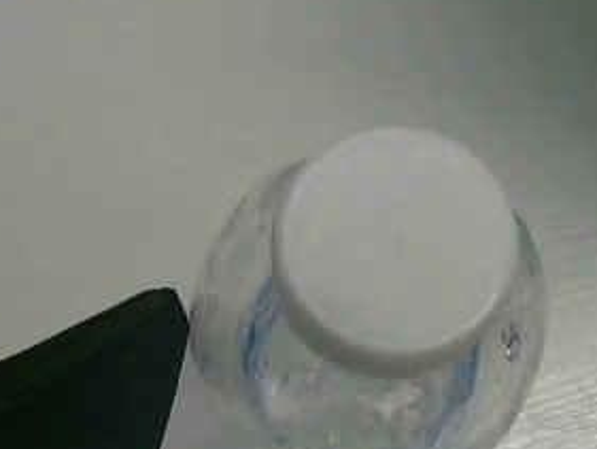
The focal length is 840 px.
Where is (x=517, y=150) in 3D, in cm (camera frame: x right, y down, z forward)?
(9.2, -3.1, 34.0)

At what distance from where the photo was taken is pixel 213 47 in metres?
0.360

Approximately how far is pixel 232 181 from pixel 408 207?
244 mm

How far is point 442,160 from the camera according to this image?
10.4 centimetres

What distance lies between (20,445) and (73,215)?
245 millimetres

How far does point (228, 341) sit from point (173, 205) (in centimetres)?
19.6

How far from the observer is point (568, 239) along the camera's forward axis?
328 mm

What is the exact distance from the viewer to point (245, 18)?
0.364 meters

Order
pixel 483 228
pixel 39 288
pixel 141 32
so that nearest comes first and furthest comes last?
pixel 483 228, pixel 39 288, pixel 141 32

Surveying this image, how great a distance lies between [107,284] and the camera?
33.2 centimetres

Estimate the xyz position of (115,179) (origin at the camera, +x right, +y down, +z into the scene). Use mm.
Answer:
(-70, -18, 344)

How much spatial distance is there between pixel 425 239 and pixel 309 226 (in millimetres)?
14

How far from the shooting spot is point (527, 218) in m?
0.332

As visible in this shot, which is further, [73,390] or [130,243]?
[130,243]

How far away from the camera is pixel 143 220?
1.112 feet

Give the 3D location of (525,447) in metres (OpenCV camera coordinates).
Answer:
(0.085, 0.084, 0.306)

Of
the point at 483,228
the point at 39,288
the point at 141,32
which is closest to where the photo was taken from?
the point at 483,228

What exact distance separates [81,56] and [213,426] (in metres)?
0.161

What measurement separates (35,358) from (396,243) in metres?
0.052

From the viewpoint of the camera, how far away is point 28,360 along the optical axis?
0.384ft

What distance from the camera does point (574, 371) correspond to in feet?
1.026

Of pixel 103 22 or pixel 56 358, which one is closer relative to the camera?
pixel 56 358

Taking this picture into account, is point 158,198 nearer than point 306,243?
No
